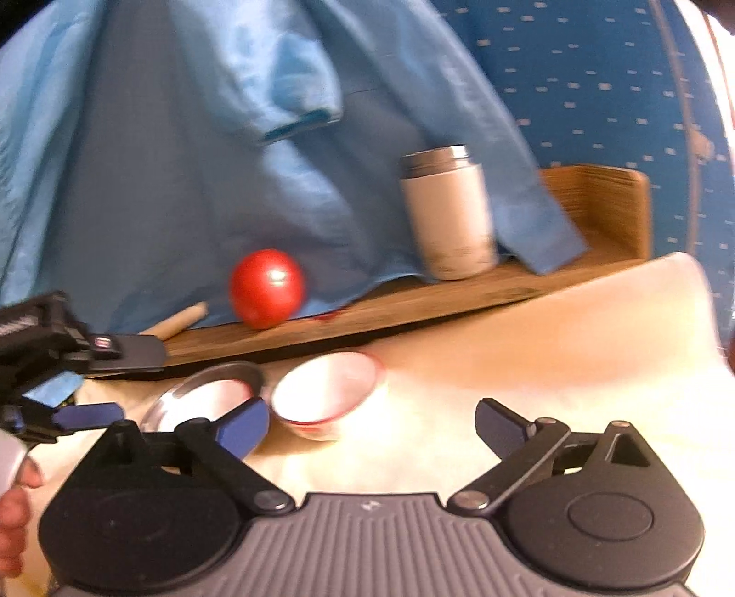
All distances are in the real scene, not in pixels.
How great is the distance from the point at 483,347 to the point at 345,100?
0.795ft

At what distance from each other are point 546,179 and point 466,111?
110mm

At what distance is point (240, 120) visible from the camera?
17.2 cm

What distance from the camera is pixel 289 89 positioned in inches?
7.44

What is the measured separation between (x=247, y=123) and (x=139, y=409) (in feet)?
1.167

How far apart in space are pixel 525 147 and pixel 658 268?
0.159 m

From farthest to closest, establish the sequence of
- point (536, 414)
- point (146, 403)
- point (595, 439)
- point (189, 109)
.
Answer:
point (146, 403)
point (189, 109)
point (536, 414)
point (595, 439)

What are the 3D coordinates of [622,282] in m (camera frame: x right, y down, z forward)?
(0.185, -0.025, 0.200)

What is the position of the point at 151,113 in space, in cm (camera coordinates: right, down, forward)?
(-24.4, -22.5, 26.8)

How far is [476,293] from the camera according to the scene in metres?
0.250

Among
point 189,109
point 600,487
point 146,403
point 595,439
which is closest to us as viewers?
point 600,487

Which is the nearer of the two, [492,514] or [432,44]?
[492,514]

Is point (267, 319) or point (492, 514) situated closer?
point (492, 514)

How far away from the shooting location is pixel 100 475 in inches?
1.96

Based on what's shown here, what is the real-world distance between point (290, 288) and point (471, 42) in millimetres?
291

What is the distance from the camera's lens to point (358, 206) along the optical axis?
30.8 cm

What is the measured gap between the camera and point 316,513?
5.2 cm

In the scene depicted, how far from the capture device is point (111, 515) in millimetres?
40

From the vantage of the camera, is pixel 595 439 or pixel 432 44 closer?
pixel 595 439

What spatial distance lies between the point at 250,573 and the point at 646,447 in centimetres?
9.6

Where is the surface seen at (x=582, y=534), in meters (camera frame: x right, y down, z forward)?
(0.035, 0.036, 0.040)

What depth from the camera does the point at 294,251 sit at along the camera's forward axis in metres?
0.316

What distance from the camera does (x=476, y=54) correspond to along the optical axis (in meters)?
0.239
